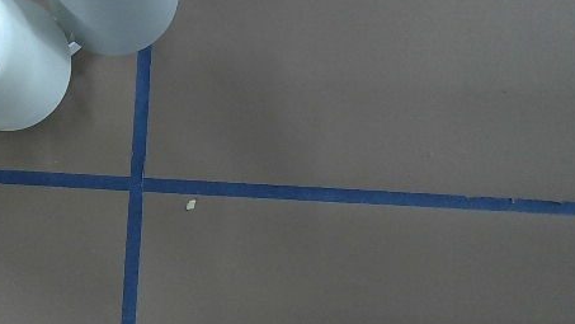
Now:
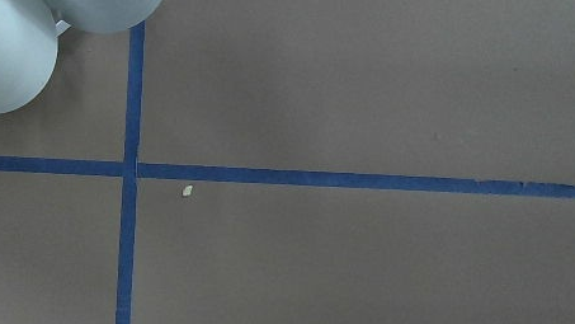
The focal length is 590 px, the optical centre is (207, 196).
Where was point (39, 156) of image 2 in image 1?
[50, 171]
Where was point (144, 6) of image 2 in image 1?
[153, 32]
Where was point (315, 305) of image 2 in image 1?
[313, 315]
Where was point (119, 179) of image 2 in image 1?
[126, 193]
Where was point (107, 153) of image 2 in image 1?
[115, 168]
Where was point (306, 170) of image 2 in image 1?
[304, 186]
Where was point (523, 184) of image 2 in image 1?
[512, 201]
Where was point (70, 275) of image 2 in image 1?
[78, 284]
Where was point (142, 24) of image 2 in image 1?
[150, 47]
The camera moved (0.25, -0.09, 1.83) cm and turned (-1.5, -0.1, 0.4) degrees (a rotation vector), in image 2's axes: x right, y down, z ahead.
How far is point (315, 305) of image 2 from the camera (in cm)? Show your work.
In image 1: (313, 315)
Lens distortion: small
Corrected for the turn = (313, 315) rotated by (1.5, 0.1, -0.4) degrees = (314, 298)
Parallax in y = 298 - 305 = -7 px, too small to triangulate
Depth: about 39.4 cm
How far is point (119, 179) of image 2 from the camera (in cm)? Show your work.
In image 1: (126, 193)
Lens distortion: small
Corrected for the turn = (126, 193) rotated by (1.5, 0.1, -0.4) degrees = (127, 178)
Parallax in x = 127 - 119 = 8 px, too small to triangulate
Depth: about 39.3 cm
